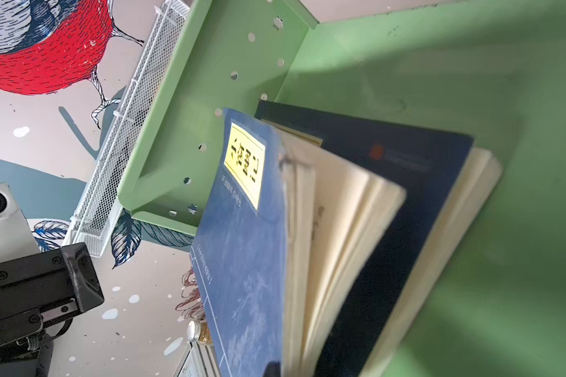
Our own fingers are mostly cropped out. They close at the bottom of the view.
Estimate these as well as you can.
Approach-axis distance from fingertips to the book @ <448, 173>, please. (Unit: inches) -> Still 0.6in.
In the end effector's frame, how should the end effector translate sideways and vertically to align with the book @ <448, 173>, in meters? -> Go 0.047m right and 0.062m up.
